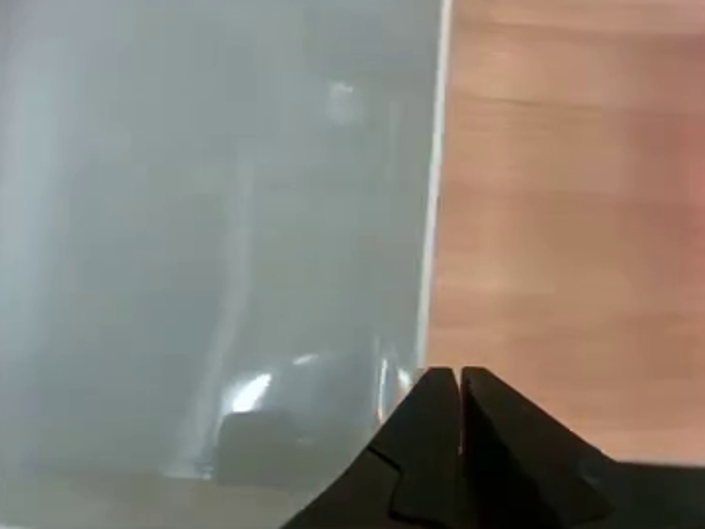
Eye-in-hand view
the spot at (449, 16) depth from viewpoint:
210 millimetres
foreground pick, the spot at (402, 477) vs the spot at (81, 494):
the spot at (402, 477)
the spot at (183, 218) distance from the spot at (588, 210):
125 millimetres
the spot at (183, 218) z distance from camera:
200 millimetres
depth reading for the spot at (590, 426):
184 millimetres
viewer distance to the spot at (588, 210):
198 millimetres
